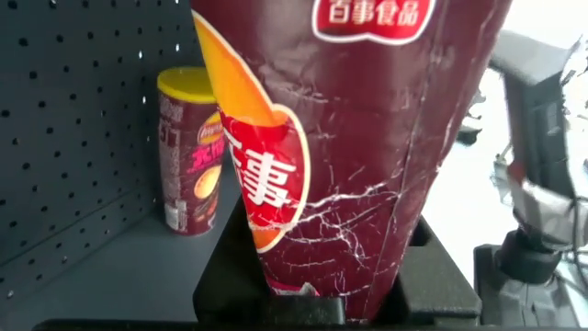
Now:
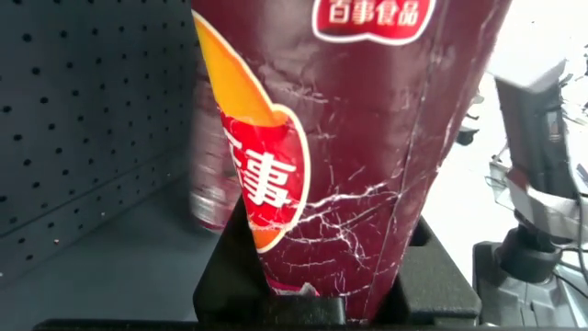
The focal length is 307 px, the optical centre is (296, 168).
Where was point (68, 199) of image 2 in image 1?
[74, 220]
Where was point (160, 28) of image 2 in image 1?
[156, 54]
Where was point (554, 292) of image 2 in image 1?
[555, 293]
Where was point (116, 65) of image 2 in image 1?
[115, 92]
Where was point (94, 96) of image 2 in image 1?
[95, 122]
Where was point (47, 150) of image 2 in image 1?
[52, 175]
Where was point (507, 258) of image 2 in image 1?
[507, 261]
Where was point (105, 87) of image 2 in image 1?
[105, 113]
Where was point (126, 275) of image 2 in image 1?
[130, 290]
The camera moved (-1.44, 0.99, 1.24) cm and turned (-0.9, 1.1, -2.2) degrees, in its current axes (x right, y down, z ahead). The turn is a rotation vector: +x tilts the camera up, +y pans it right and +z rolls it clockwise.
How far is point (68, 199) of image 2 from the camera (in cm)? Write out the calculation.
Match in image 1: (74, 220)
Lens distortion: small
Without the rotation = (74, 220) rotated by (0.9, -1.1, 2.2) degrees = (64, 207)
Shift in y = 207 - 199 = 8 px, too small to triangulate
Depth by eye ≈ 31.4 cm
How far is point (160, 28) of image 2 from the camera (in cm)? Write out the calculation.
Match in image 1: (156, 54)
Lens distortion: small
Without the rotation = (156, 54) rotated by (0.9, -1.1, 2.2) degrees = (153, 42)
Shift in y = 42 - 28 = 14 px
Pixels from centre = 42 - 168 = -126 px
Depth = (focal length · move down - pixels from centre · move ahead) / shift = (307 · 0.99 - (-126) · 1.24) / 14 = (303.93 - (-156.24)) / 14 = 460.17 / 14 = 32.9 cm
